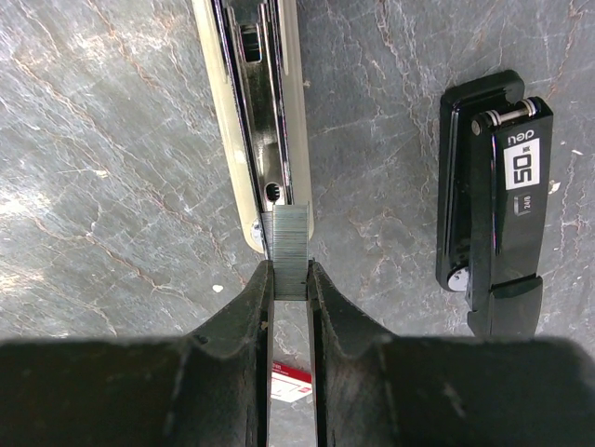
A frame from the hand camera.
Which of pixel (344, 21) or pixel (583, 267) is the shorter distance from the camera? It's pixel (344, 21).
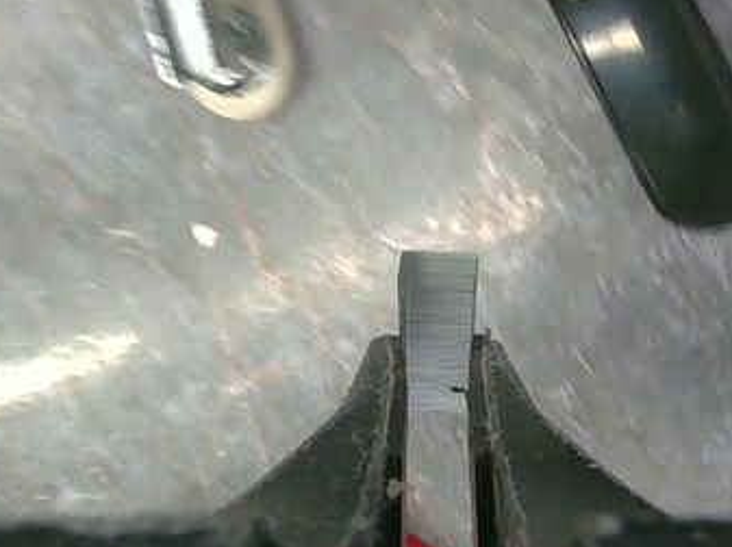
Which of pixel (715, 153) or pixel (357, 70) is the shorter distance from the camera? It's pixel (715, 153).
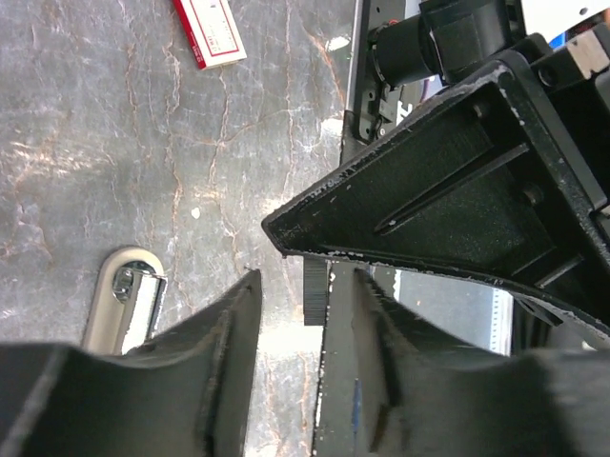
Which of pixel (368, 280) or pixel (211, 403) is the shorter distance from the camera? It's pixel (211, 403).
